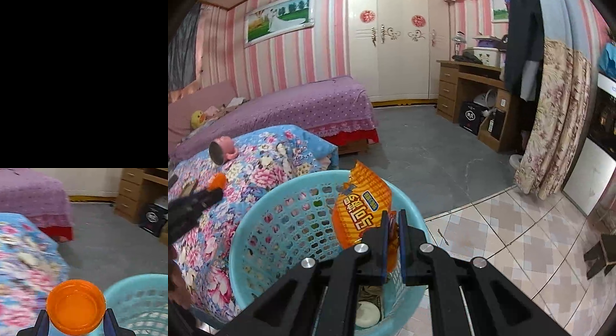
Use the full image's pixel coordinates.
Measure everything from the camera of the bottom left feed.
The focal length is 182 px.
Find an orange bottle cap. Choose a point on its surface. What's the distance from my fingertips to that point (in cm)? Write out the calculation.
Where the fingertips would meet: pixel (74, 318), depth ≈ 13.1 cm
Orange bottle cap: pixel (75, 308), depth ≈ 11.7 cm
Forward = object depth − fingertip depth = 11.7 − 13.1 = -1.4 cm
Right of the fingertips ≈ 0.1 cm
Down from the fingertips ≈ -1.0 cm
Total distance = √(forward² + right² + down²) = √((-1.4)² + 0.1² + (-1.0)²) = 1.7 cm
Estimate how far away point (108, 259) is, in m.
1.29
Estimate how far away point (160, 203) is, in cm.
178.1
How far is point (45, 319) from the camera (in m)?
0.11
